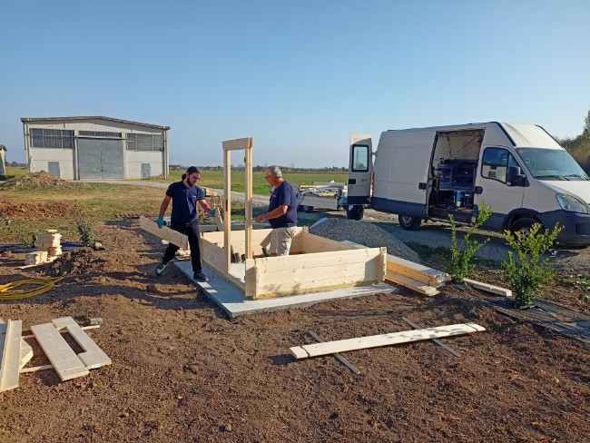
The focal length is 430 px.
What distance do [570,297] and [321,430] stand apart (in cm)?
508

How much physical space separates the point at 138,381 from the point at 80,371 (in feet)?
1.76

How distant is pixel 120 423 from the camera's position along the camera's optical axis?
313cm

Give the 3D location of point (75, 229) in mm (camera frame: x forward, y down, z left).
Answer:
(11930, 214, 6088)

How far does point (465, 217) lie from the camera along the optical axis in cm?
1101

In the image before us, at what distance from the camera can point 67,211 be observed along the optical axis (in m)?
15.5

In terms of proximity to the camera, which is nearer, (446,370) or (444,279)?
(446,370)

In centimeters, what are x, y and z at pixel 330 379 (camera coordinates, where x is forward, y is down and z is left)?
(384, 141, -32)

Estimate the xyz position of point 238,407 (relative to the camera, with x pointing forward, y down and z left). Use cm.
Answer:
(337, 146, 44)

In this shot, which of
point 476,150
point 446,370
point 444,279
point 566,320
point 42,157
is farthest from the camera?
point 42,157

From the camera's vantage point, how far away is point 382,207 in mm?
13109

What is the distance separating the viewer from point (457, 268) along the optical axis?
6746 mm

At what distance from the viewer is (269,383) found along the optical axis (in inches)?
148

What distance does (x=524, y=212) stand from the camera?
9281 millimetres

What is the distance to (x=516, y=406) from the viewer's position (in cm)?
346

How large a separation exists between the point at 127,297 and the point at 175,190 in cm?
177

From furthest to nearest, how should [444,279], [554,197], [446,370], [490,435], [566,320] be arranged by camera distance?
[554,197]
[444,279]
[566,320]
[446,370]
[490,435]

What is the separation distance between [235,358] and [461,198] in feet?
29.7

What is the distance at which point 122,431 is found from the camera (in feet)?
9.95

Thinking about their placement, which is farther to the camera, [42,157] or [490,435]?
[42,157]

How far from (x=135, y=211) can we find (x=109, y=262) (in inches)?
394

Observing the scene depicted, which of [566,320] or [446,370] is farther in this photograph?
[566,320]

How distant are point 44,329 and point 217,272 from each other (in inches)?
114
